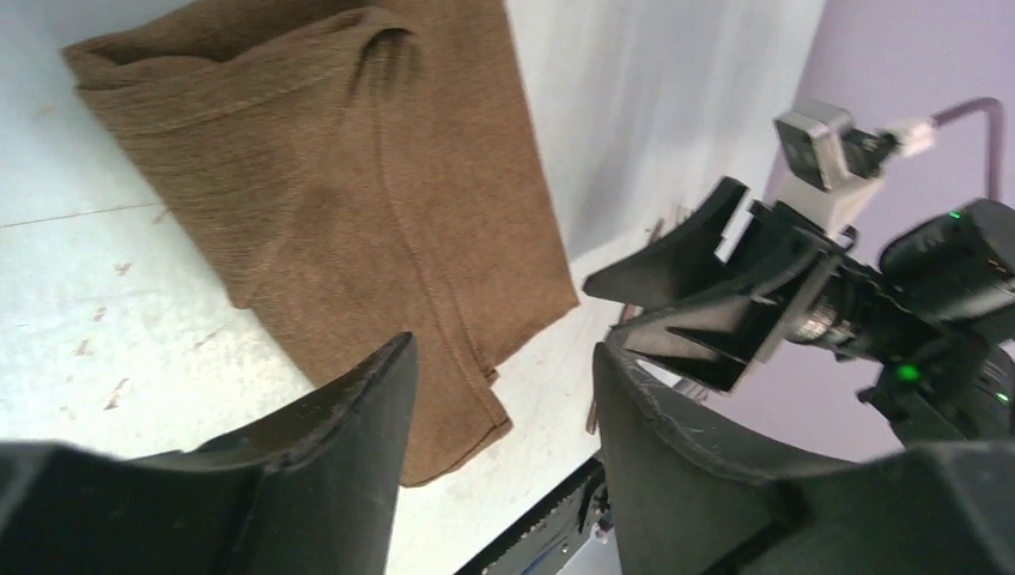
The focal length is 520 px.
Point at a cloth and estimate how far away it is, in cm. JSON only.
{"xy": [318, 125], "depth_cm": 14.9}
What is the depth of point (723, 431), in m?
0.08
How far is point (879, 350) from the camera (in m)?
0.32
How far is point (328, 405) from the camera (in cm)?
9.3
